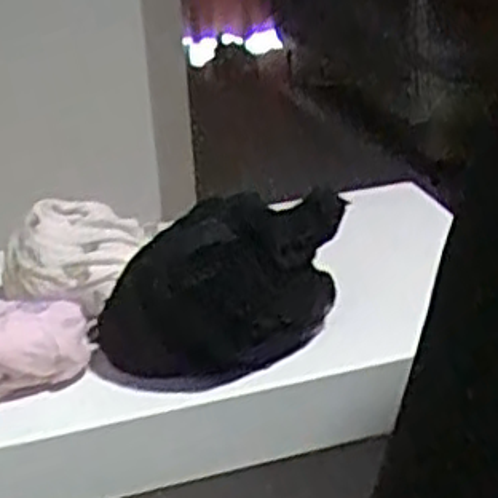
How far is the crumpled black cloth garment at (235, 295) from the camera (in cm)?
44.4
